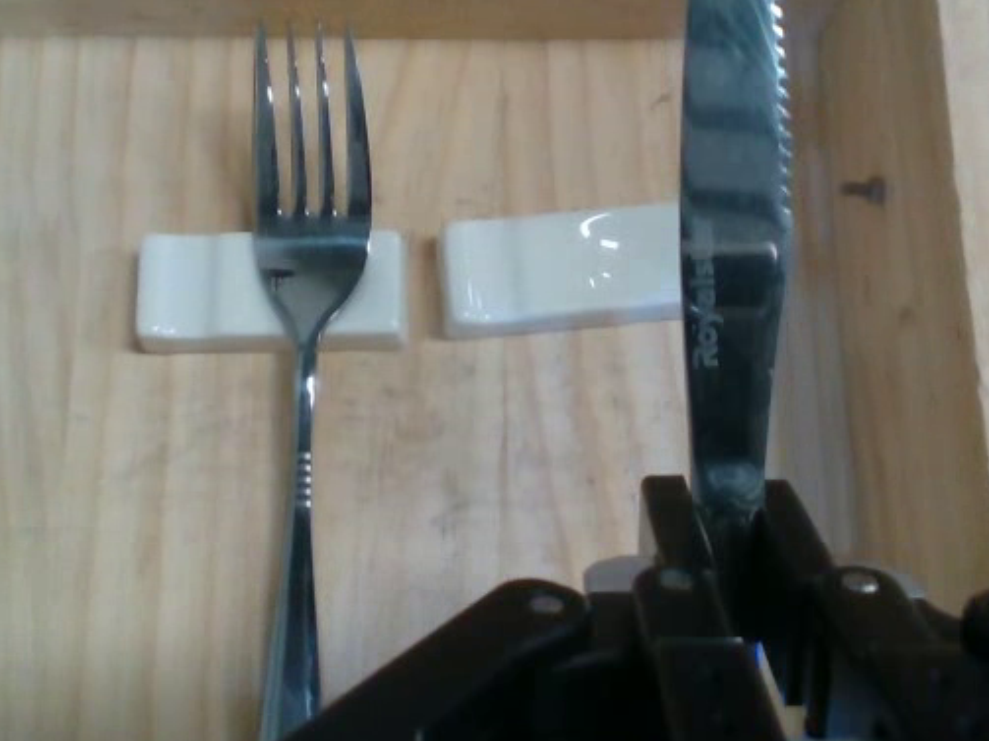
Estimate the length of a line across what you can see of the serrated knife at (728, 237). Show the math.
Physical size ≈ 1.4 cm
Endpoints: (681, 237), (789, 237)
Size in the image = 789 - 681 = 108 px
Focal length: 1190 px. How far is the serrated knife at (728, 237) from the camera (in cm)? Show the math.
Distance from the camera = focal length × physical size / size in the image = 1190 × 1.4 / 108 = 15.4 cm
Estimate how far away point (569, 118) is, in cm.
37.1
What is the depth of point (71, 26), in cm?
36.4
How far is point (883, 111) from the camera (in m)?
0.322
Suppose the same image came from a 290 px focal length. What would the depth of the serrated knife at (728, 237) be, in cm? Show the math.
Distance from the camera = focal length × physical size / size in the image = 290 × 1.4 / 108 = 3.8 cm
